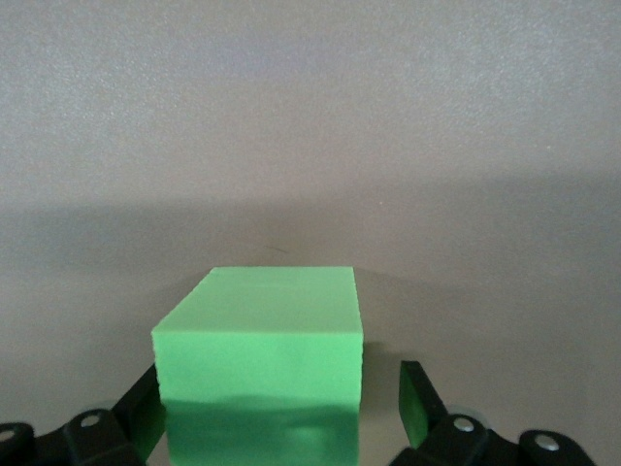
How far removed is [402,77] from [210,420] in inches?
5.18

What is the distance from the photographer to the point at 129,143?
149mm

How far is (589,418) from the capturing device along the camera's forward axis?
169 millimetres

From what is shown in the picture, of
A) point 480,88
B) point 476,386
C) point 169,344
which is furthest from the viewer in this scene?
point 476,386

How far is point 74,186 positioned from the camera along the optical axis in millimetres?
154

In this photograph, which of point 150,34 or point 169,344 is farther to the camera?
point 150,34

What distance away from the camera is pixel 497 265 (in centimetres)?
15.3

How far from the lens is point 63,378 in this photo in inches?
6.98

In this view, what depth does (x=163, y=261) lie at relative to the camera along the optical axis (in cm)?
16.0

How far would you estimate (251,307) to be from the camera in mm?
117

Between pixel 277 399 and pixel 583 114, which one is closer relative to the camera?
pixel 277 399

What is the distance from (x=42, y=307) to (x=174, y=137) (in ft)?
0.330

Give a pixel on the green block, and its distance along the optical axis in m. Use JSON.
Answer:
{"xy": [259, 335], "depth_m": 0.101}

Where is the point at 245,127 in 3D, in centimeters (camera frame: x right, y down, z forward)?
(-2.6, -4.2, 14.4)

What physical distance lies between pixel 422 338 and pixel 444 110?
9.4cm

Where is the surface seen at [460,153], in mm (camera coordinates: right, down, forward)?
(56, -32, 143)

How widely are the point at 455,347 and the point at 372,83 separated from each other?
114 mm

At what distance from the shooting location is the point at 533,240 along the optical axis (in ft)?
0.492
